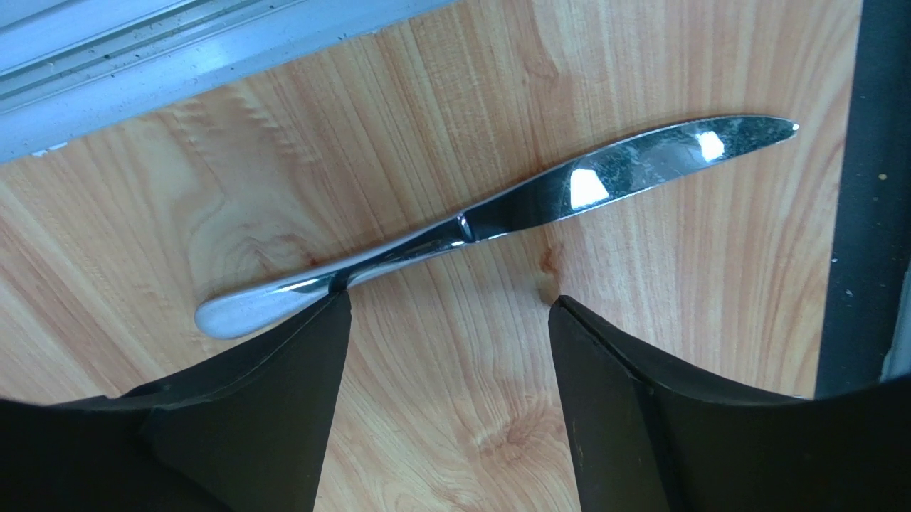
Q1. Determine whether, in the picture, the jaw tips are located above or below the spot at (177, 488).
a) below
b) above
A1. b) above

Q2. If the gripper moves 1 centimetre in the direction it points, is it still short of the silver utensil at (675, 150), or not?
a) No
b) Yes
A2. b) Yes

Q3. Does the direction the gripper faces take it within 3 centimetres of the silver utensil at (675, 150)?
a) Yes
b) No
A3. b) No

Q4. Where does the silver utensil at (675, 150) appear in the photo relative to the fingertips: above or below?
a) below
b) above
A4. b) above

